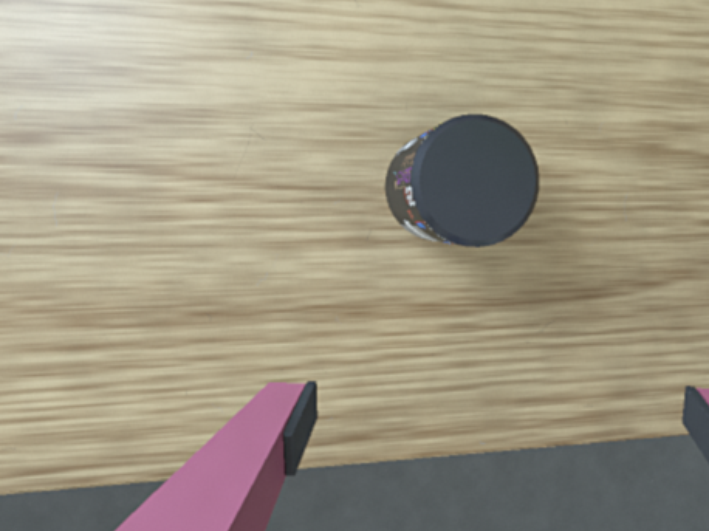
need the TCP aimed at point (x=17, y=85), camera frame up or down? Answer: up
need the TCP aimed at point (x=6, y=6), camera frame up or down? Answer: up
Am I to the right of point (x=609, y=262), meaning I should slide left? True or false? Answer: false
Tell me the up/down offset of the can located at (x=465, y=181) relative to the end effector's line of sight in the wrist image. In millimetres, please. Answer: 3mm up
